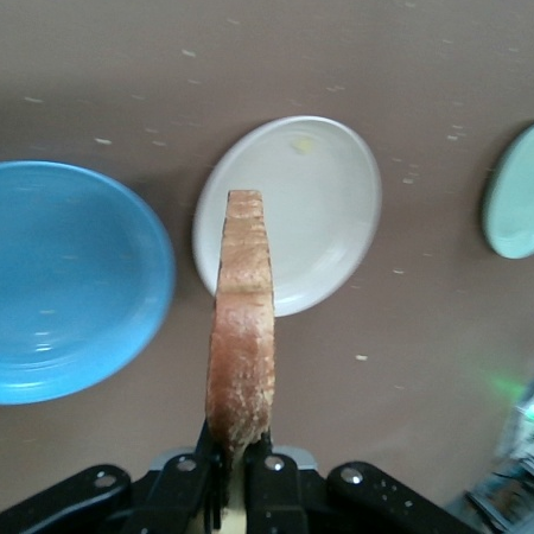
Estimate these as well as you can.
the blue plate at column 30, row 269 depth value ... 34.7 cm
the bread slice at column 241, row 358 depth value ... 12.0 cm
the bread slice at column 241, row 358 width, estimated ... 1.6 cm
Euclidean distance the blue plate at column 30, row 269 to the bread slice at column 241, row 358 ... 28.6 cm
